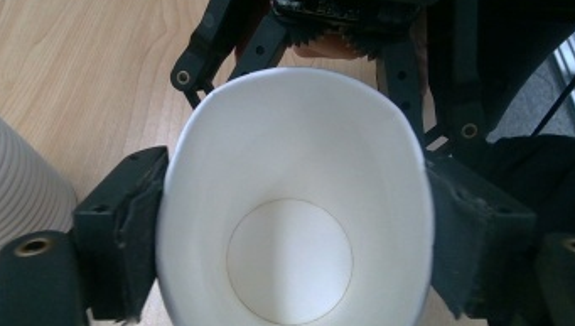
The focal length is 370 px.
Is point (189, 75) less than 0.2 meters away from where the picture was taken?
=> Yep
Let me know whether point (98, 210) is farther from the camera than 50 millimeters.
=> Yep
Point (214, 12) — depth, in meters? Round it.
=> About 0.14 meters.
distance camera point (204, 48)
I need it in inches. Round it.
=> Point (204, 48) sits about 5 inches away.
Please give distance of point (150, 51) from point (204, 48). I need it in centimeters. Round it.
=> The distance is about 19 centimeters.
